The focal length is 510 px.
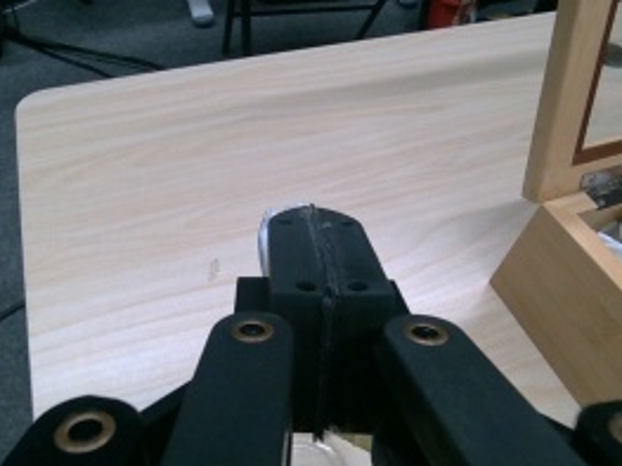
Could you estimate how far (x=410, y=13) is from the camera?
1.743 metres

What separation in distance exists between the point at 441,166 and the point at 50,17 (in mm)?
1686

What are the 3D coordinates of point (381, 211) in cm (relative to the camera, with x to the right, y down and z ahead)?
(4.8, -1.5, 36.2)

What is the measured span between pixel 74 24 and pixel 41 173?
4.944ft

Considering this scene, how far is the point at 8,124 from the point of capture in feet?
4.245

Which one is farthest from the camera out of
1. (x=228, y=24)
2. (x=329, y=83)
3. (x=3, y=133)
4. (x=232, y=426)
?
(x=228, y=24)

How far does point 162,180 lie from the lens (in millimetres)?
360

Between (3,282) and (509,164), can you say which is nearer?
(509,164)

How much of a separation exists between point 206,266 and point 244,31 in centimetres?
95.1

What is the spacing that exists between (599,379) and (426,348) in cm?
24.3

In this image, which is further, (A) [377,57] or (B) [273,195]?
(A) [377,57]

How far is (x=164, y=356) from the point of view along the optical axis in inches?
10.93

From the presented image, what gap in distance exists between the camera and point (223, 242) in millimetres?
330

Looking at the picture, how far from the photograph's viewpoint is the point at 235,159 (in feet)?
1.250

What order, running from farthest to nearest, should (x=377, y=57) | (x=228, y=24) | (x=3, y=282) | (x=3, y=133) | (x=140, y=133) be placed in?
1. (x=228, y=24)
2. (x=3, y=133)
3. (x=3, y=282)
4. (x=377, y=57)
5. (x=140, y=133)

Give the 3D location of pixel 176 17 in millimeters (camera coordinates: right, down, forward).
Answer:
(-455, -723, 1672)

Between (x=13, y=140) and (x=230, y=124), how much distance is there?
43.95 inches

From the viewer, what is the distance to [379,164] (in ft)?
1.294

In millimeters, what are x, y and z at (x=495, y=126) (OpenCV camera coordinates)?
(151, -88, 438)

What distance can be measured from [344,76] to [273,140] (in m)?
0.111

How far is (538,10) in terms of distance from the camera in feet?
5.563

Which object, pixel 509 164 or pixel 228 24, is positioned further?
pixel 228 24

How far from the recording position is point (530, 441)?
2.19 inches
